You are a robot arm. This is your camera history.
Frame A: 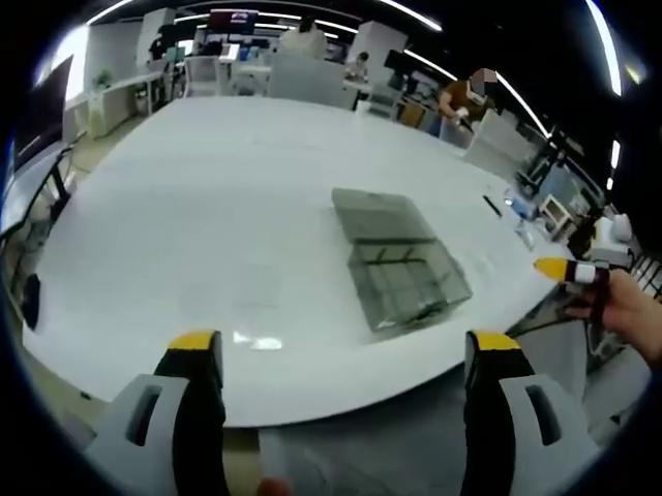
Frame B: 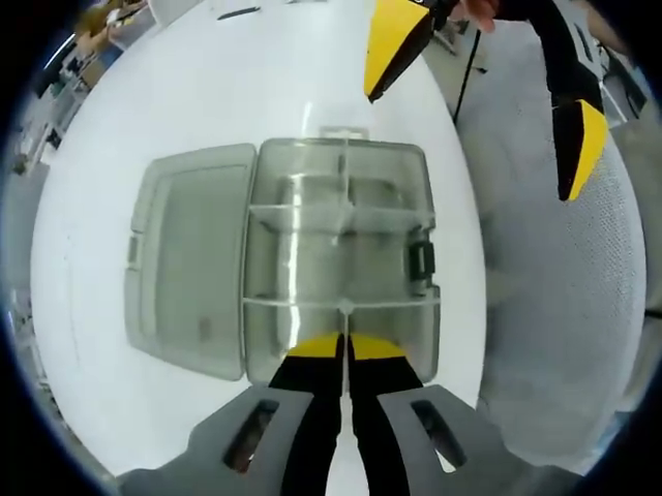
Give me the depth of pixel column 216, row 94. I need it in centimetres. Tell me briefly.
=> That's 20.2 centimetres.
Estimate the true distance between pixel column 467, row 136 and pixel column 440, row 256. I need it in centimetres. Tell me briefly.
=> About 16.0 centimetres.
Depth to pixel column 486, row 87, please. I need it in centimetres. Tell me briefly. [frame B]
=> It's 17.0 centimetres away.
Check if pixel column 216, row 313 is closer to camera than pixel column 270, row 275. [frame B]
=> yep
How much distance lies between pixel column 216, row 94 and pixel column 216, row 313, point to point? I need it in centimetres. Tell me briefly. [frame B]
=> My estimate is 26.1 centimetres.
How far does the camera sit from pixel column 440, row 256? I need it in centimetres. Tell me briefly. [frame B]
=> It's about 17.8 centimetres away.
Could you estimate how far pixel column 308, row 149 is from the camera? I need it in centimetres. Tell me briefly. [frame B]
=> I'd estimate 14.6 centimetres.
